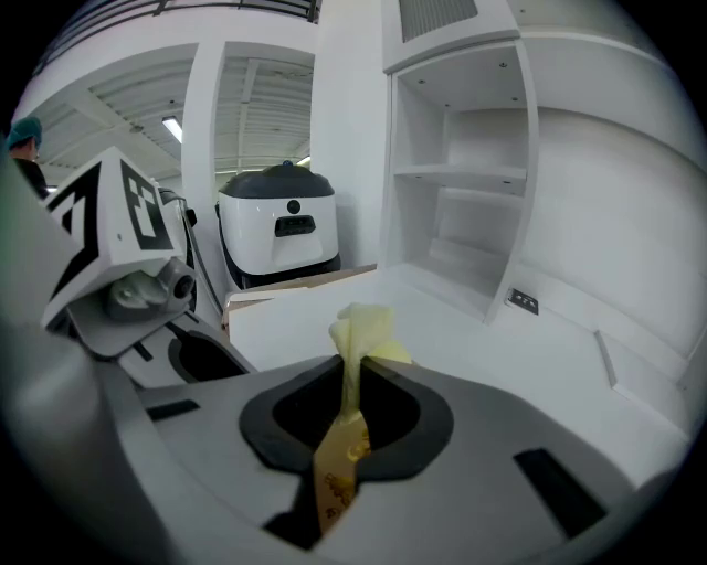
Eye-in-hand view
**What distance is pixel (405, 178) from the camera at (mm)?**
about 342 mm

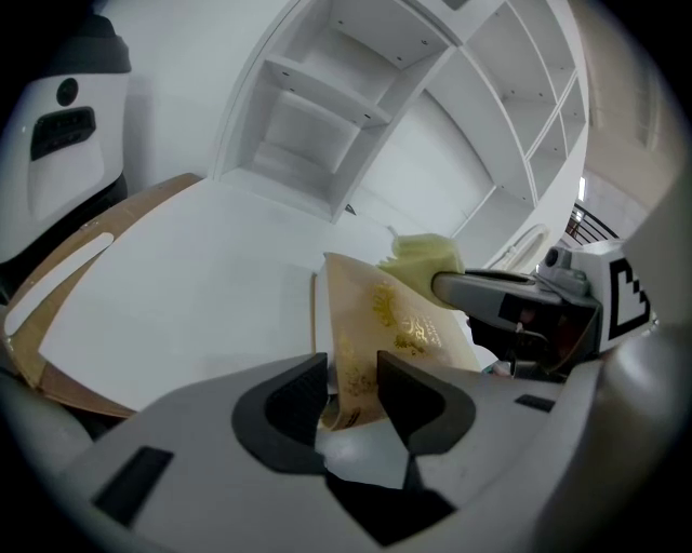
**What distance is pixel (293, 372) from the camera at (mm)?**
about 69 mm

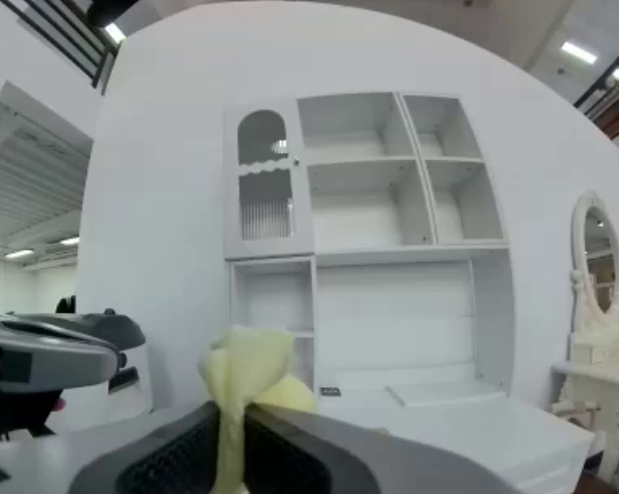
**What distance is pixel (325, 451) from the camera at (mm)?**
about 59 mm

